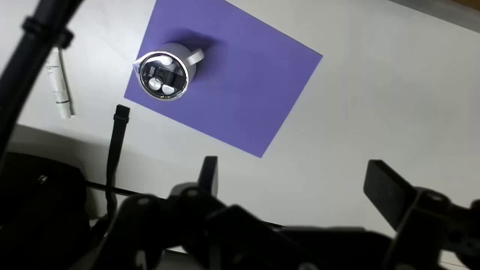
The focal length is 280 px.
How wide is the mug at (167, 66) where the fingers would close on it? about 8.5 centimetres
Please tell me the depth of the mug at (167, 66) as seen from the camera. about 46.3 centimetres
